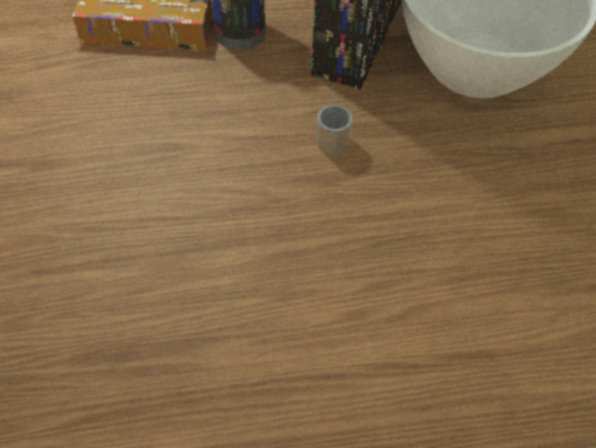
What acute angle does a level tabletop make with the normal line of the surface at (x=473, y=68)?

17°

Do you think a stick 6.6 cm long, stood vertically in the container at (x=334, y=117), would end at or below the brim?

nope

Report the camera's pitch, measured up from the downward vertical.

34°

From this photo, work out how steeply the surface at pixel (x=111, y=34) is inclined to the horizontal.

90°

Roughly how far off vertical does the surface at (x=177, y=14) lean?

89°

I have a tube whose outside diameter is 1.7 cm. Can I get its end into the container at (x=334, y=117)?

yep

